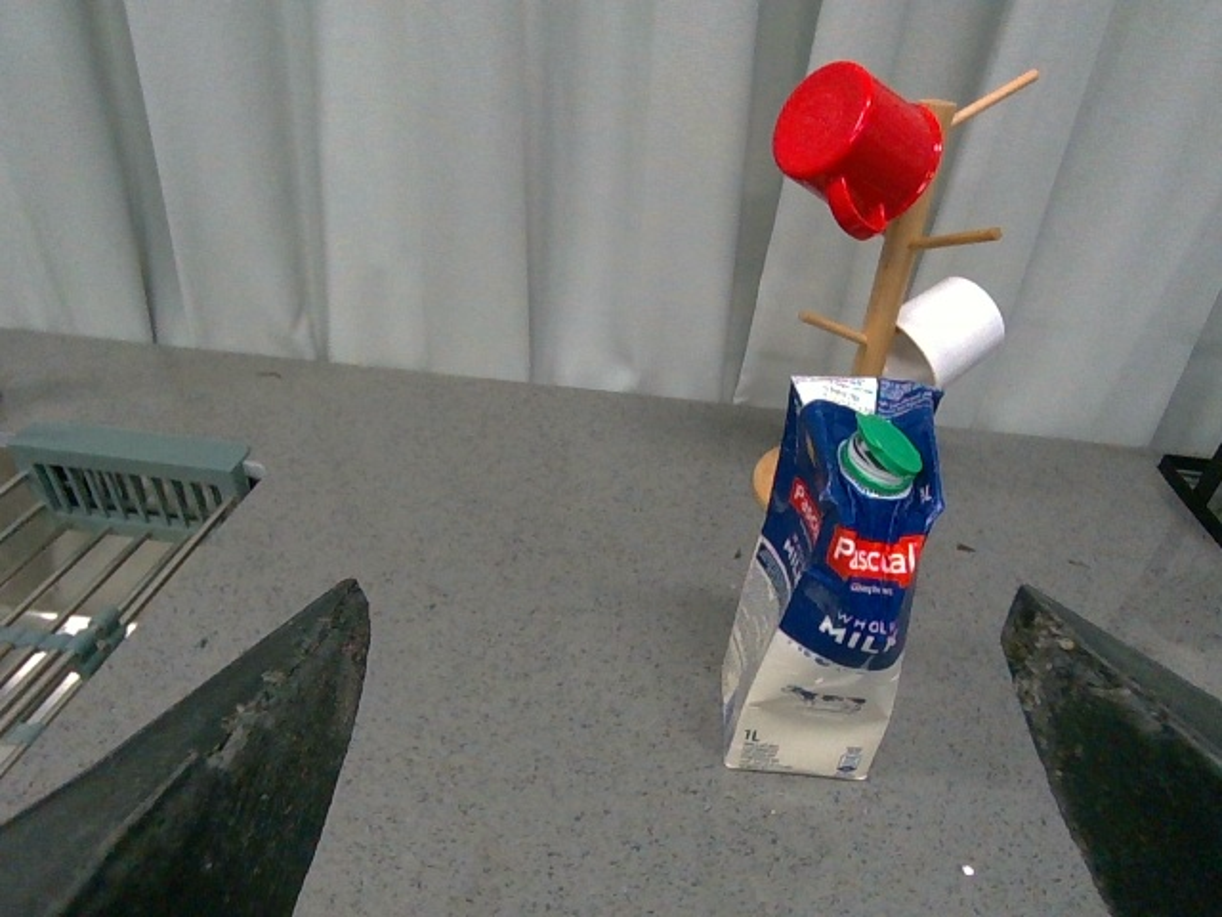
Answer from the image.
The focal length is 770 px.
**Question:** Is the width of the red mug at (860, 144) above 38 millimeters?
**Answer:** yep

